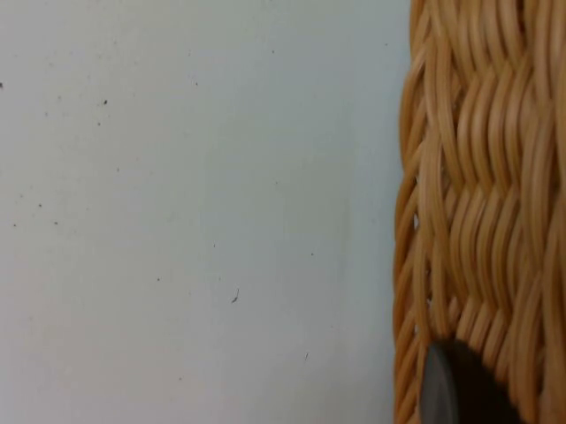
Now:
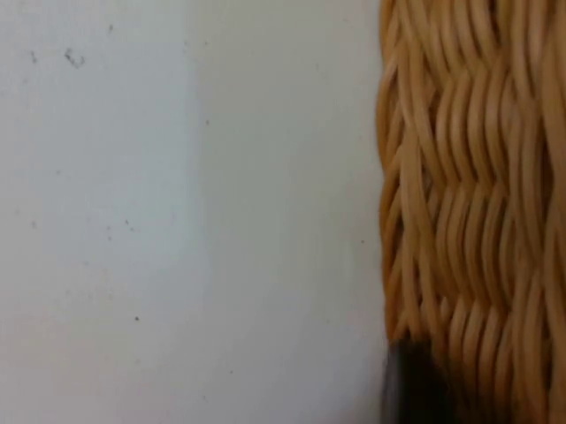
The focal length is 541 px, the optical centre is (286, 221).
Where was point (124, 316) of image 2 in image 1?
[250, 61]
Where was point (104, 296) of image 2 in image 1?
[242, 48]
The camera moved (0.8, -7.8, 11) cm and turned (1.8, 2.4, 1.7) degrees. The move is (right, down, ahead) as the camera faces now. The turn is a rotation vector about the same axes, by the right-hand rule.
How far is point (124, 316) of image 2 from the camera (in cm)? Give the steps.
Match in image 1: (250, 61)
Lens distortion: small
Corrected for the turn = (250, 61) rotated by (-1.8, -2.4, -1.7) degrees = (223, 80)
Parallax in y = 80 - 316 = -236 px
Pixels from centre = 80 - 221 = -141 px
Depth = (focal length * move down - pixels from centre * move ahead) / parallax = (541 * (-7.8) - (-141) * 11) / (-236) = (-4219.8 - (-1551)) / (-236) = -2668.8 / (-236) = 11.3 cm
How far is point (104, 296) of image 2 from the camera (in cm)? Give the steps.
Match in image 1: (242, 48)
Lens distortion: small
Corrected for the turn = (242, 48) rotated by (-1.8, -2.4, -1.7) degrees = (215, 68)
Parallax in y = 68 - 296 = -228 px
Pixels from centre = 68 - 221 = -153 px
Depth = (focal length * move down - pixels from centre * move ahead) / parallax = (541 * (-7.8) - (-153) * 11) / (-228) = (-4219.8 - (-1683)) / (-228) = -2536.8 / (-228) = 11.1 cm
